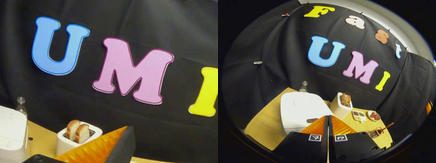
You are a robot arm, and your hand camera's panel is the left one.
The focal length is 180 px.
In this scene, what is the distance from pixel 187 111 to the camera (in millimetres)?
861

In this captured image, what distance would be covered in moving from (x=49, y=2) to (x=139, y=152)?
3.394ft

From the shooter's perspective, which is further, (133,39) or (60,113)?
(60,113)

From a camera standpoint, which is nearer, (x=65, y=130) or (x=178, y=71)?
(x=65, y=130)

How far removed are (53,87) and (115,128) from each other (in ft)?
1.347

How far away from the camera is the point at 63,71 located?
0.942 meters

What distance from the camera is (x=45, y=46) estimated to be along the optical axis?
2.998ft

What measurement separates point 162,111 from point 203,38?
0.490 metres

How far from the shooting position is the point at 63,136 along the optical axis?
66.6cm

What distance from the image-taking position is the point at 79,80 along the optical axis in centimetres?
94.0

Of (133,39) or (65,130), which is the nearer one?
(65,130)

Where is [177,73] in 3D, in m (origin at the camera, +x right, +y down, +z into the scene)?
(0.342, -0.042, 0.848)

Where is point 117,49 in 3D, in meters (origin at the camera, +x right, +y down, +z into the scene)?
(0.041, -0.182, 0.882)

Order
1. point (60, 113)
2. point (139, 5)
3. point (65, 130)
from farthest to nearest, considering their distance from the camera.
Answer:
point (60, 113)
point (139, 5)
point (65, 130)

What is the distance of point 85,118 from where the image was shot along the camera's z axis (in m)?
0.966

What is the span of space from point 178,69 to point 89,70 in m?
0.458

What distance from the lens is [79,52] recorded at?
0.916 meters

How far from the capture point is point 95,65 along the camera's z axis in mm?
915

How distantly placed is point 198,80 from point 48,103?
83.6 cm

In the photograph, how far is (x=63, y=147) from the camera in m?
0.629

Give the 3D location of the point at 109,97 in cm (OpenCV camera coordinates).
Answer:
(0.1, 9.5, 92.7)

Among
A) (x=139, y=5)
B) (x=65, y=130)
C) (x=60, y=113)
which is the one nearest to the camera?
(x=65, y=130)

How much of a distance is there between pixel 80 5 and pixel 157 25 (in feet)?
1.411
